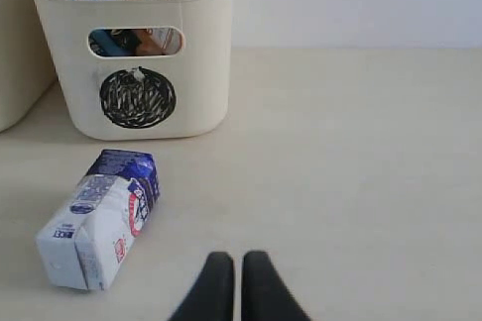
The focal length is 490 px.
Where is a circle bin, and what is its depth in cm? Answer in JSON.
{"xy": [188, 80], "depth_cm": 44.3}
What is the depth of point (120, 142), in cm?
48.0
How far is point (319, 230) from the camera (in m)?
0.382
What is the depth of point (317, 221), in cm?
39.0
